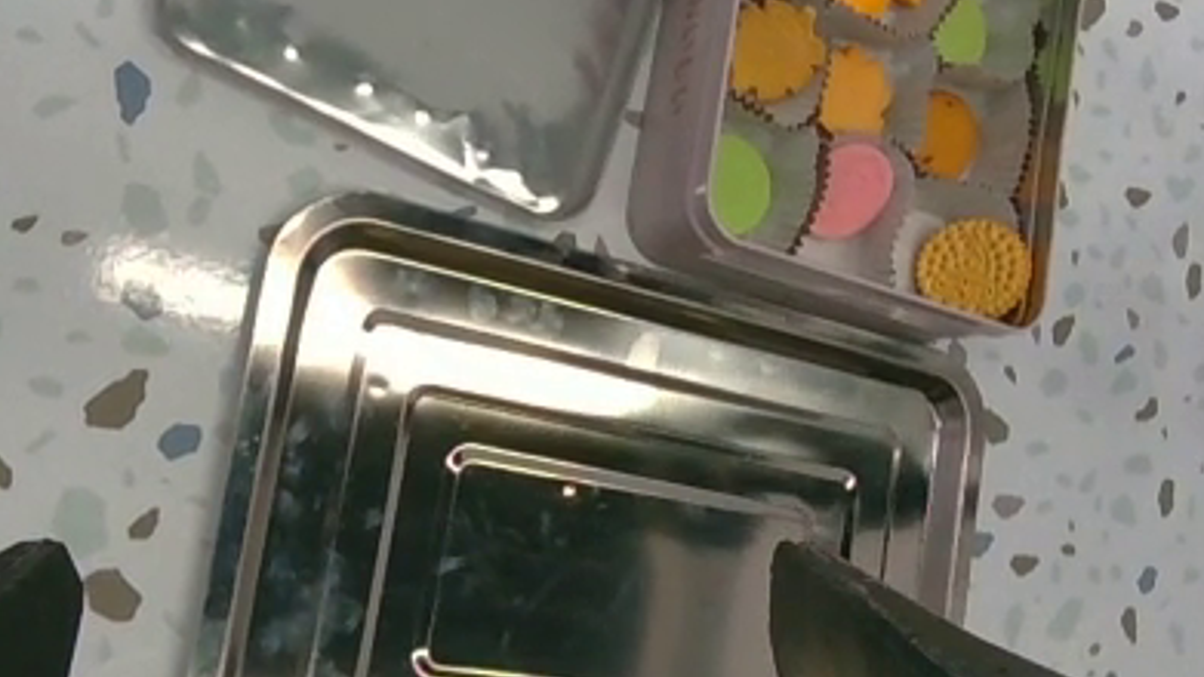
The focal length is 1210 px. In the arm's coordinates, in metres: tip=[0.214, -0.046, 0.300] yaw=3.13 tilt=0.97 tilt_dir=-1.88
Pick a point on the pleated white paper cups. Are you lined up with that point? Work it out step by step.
Pleated white paper cups: pixel (799, 167)
Where the gripper would land, going straight down: (123, 487)
Gap right in the image ≈ 0.267 m
Gap up in the image ≈ 0.131 m
Image right, in the arm's axes = (cos(yaw), sin(yaw)) = (cos(3.13), sin(3.13)) = (-1.000, 0.012)
Image up, in the arm's axes = (-sin(yaw), cos(yaw)) = (-0.012, -1.000)
Move = gap right * image right + gap up * image up = 0.267 * (-1.000, 0.012) + 0.131 * (-0.012, -1.000) = (-0.269, -0.128) m
Goal = tip + move = (0.214, -0.046) + (-0.269, -0.128) = (-0.055, -0.174) m
Distance to move = sqrt((-0.269)^2 + (-0.128)^2) = 0.298 m
Lined up (within 0.02 m)? 0.298 >= 0.02, so no
